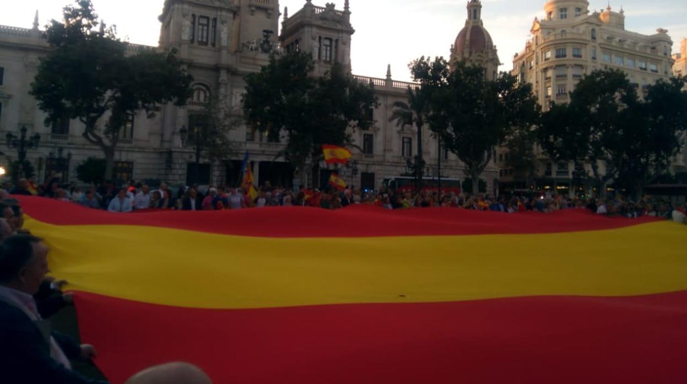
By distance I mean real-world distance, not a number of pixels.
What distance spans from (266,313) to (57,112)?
29407mm

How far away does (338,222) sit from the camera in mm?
10539

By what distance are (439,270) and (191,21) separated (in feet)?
147

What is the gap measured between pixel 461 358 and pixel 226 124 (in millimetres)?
37170

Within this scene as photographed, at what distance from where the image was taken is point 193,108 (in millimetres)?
44531

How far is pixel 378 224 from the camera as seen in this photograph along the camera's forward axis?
10.7m

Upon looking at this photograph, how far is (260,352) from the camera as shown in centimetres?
360

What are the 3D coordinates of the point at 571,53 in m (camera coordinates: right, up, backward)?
(31.52, 19.19, -71.69)

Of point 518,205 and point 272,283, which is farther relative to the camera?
point 518,205

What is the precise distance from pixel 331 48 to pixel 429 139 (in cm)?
1420

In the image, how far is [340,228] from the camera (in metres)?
10.3

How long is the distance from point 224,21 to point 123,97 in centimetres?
2006

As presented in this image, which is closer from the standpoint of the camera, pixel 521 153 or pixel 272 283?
pixel 272 283

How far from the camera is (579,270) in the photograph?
7.12m

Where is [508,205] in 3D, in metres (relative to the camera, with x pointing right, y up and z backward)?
(6.90, -0.55, -21.66)

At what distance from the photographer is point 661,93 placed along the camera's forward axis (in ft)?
114

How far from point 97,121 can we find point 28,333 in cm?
4438

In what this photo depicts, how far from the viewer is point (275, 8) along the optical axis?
5312cm

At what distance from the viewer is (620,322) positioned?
4238 millimetres

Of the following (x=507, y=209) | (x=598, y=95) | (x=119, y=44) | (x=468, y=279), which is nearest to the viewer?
(x=468, y=279)

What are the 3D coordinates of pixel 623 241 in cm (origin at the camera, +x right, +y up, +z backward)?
(533, -93, -987)

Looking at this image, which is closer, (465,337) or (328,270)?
(465,337)

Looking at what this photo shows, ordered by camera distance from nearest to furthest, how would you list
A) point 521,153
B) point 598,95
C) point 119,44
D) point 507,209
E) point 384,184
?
1. point 507,209
2. point 119,44
3. point 598,95
4. point 384,184
5. point 521,153
